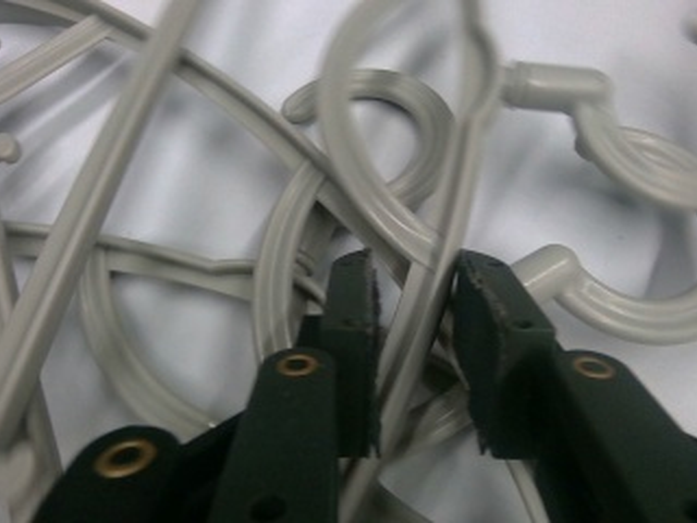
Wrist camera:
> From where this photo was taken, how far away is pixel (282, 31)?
19.1 centimeters
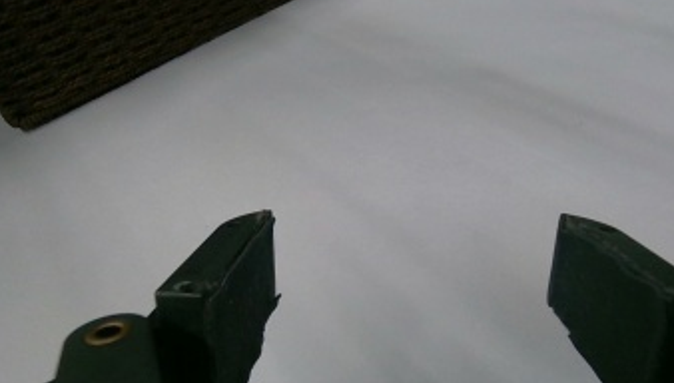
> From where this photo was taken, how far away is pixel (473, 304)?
17.4 centimeters
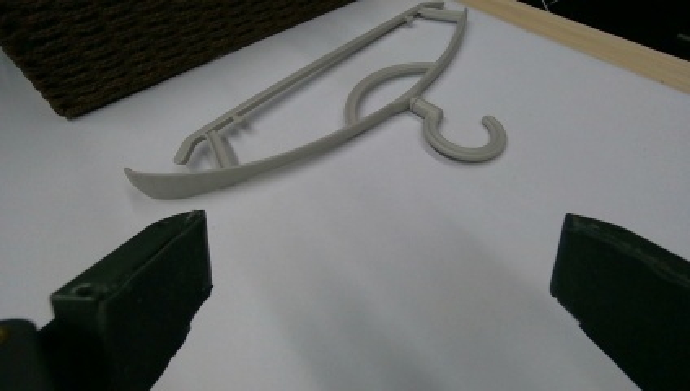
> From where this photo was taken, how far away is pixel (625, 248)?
6.6 centimeters
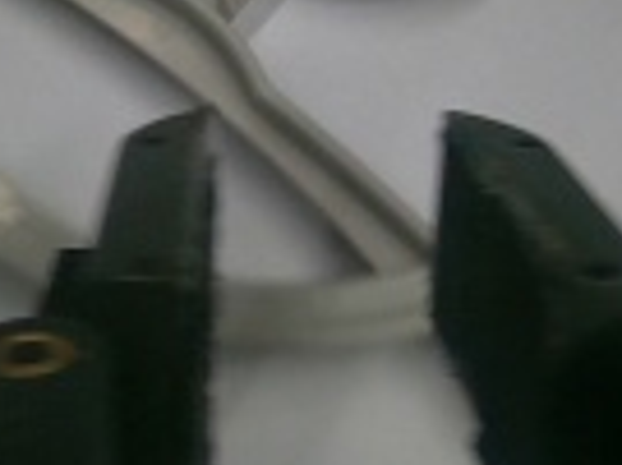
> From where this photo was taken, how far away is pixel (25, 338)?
7.4 centimeters
